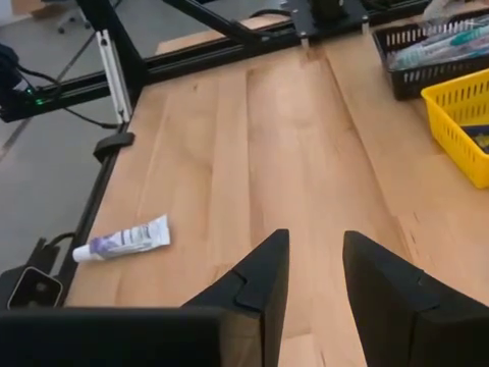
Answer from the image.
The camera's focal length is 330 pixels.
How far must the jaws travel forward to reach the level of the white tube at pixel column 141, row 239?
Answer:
About 20.5 cm.
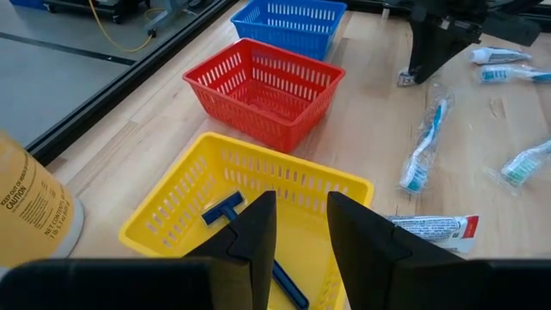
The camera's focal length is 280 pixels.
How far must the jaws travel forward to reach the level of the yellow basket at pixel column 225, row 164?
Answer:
About 14.8 cm.
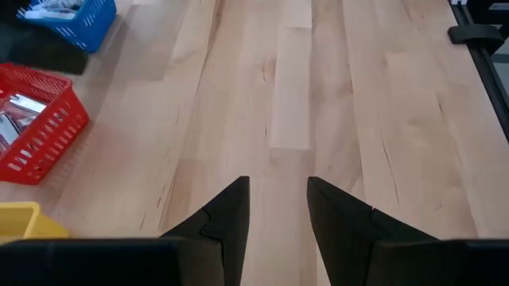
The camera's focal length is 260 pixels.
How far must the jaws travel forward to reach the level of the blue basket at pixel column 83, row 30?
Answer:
About 24.9 cm.
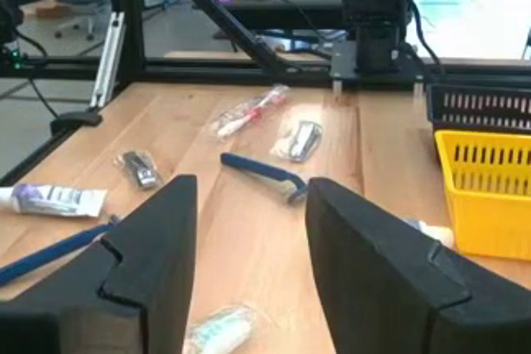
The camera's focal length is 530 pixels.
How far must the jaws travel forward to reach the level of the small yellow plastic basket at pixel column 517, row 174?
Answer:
About 30.1 cm.
